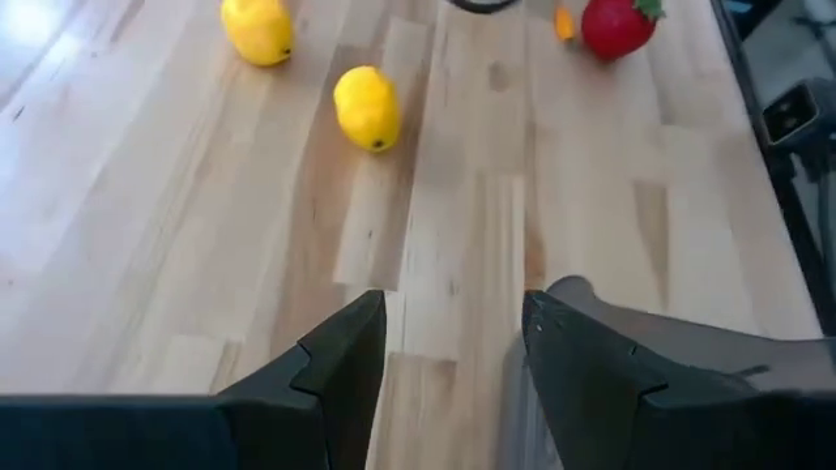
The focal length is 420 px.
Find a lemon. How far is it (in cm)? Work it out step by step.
Position in the image: (363, 90)
Endpoints: (359, 67), (375, 150)
Apparent size = sqrt((375 - 359)^2 + (150 - 67)^2) = 85 px
True size: about 6.3 cm
Distance from the camera = focal length * true size / apparent size = 420 * 6.3 / 85 = 31.1 cm
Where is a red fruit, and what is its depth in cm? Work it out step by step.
Position in the image: (617, 31)
Endpoints: (581, 30), (653, 30)
Apparent size = 653 - 581 = 72 px
True size: about 6.2 cm
Distance from the camera = focal length * true size / apparent size = 420 * 6.2 / 72 = 36.2 cm
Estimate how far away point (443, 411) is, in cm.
25.5
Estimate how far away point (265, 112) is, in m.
0.340
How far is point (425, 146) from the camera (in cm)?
34.4
